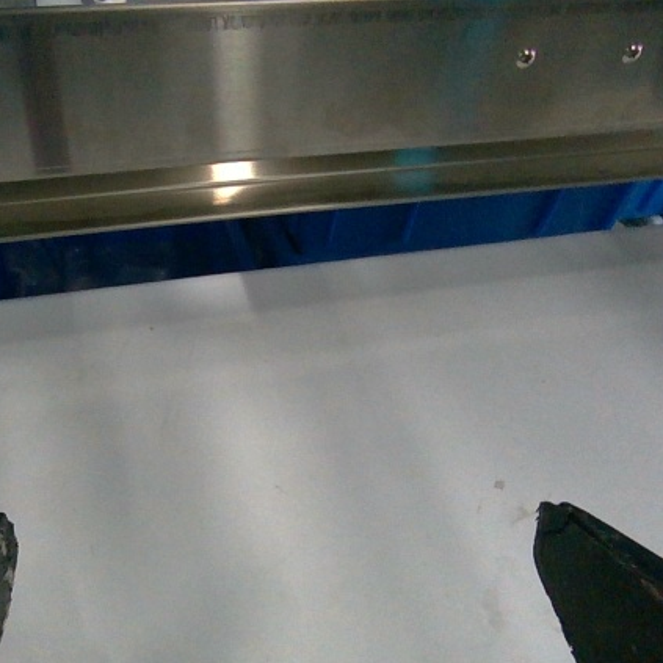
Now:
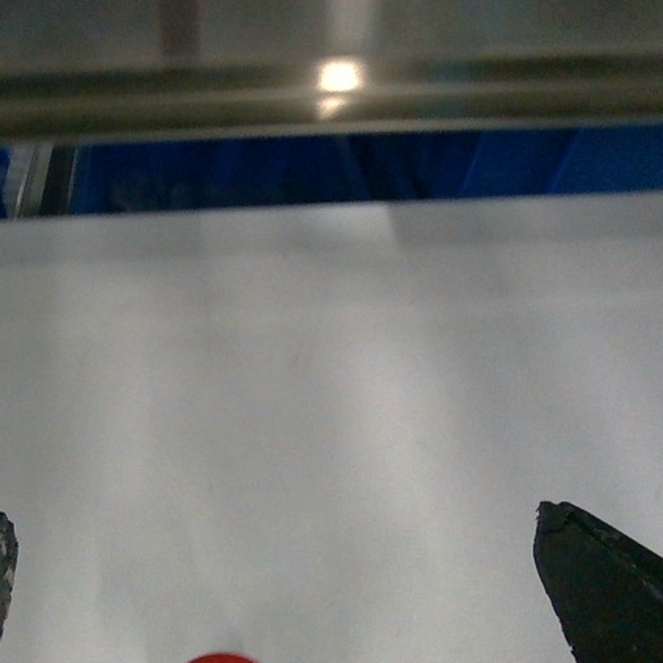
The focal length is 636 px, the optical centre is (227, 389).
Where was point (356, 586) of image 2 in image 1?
[227, 624]
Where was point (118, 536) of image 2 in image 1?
hidden
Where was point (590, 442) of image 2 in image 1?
[422, 471]
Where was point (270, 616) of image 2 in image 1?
[151, 661]
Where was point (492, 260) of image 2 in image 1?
[334, 317]
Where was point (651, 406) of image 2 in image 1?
[471, 434]
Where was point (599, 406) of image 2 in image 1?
[428, 438]
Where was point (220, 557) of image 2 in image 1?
[103, 612]
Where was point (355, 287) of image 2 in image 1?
[215, 351]
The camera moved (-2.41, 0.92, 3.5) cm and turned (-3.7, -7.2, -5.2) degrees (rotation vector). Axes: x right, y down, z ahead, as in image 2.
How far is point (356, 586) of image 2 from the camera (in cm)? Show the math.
In image 1: (227, 624)
Lens distortion: small
Without the rotation = (227, 624) rotated by (3.7, 7.2, 5.2) degrees = (287, 582)
Parallax in x = 287 - 356 = -69 px
Pixels from centre = 287 - 227 = 60 px
Depth = (focal length × move right - pixels from centre × move ahead) / parallax = (636 × (-2.41) - 60 × 3.5) / (-69) = (-1532.76 - 210) / (-69) = -1742.76 / (-69) = 25.3 cm
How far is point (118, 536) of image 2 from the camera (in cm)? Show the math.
In image 1: hidden, so can't triangulate
Estimated depth ≈ 26.5 cm
